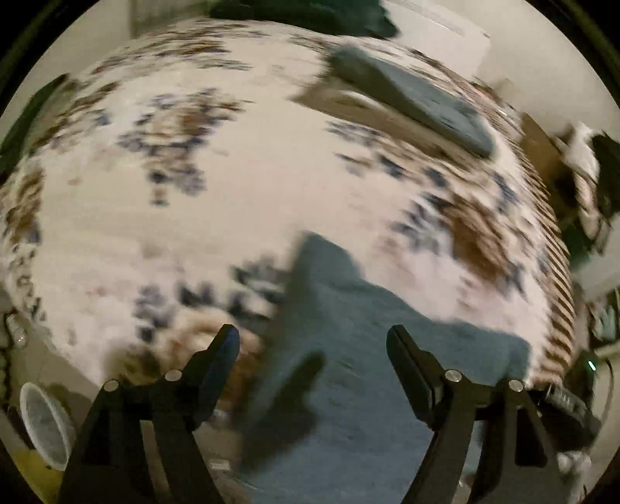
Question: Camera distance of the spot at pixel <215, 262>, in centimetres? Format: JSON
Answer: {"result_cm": 22.0}

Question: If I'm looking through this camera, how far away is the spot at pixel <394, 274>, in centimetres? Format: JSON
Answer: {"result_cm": 24.2}

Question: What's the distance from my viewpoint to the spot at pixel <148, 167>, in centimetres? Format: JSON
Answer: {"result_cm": 23.0}

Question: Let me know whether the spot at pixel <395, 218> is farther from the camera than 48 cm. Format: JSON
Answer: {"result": false}

